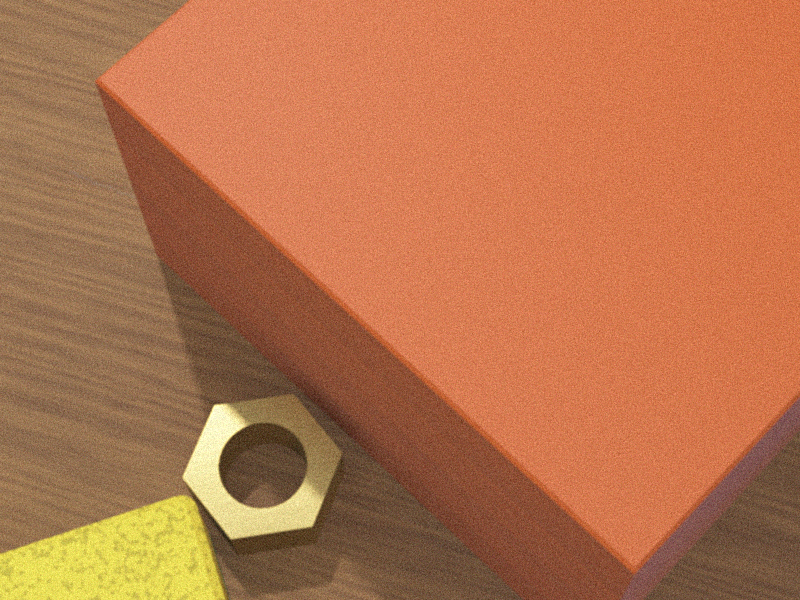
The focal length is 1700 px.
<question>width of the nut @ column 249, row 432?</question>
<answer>about 1.4 inches</answer>
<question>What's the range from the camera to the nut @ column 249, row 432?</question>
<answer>about 15.7 inches</answer>
